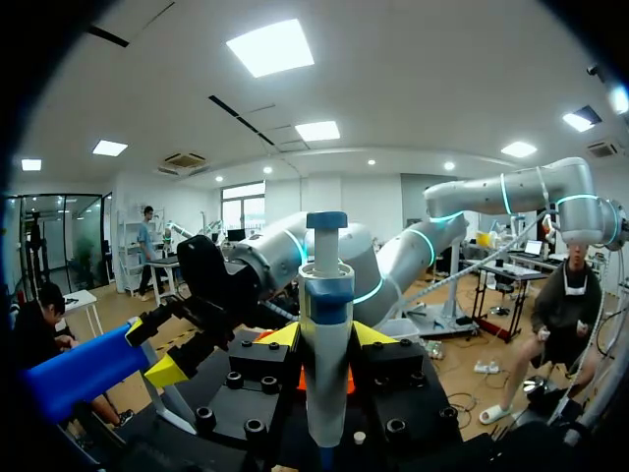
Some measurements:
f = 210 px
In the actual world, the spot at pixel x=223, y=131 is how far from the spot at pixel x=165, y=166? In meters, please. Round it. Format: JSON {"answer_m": 2.0}
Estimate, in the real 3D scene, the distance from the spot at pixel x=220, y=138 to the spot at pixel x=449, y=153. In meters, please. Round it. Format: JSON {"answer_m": 4.1}
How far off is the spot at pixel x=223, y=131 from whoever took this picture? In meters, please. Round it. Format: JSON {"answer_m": 2.4}
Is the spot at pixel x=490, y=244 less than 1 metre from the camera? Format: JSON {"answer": false}
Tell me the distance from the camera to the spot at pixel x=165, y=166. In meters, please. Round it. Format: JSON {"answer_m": 3.2}
